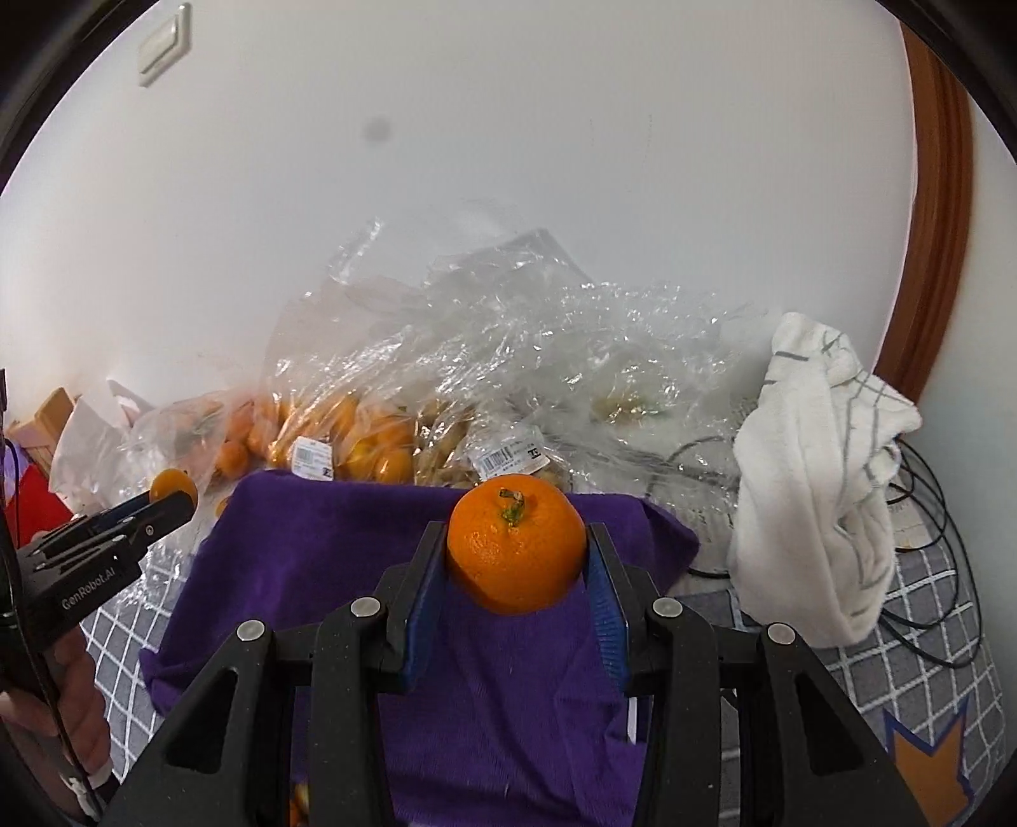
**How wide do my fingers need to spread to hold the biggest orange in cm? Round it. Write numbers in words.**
Four centimetres

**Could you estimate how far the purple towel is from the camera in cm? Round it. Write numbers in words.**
Seventeen centimetres

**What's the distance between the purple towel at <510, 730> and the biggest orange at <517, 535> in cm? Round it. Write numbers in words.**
Fifteen centimetres

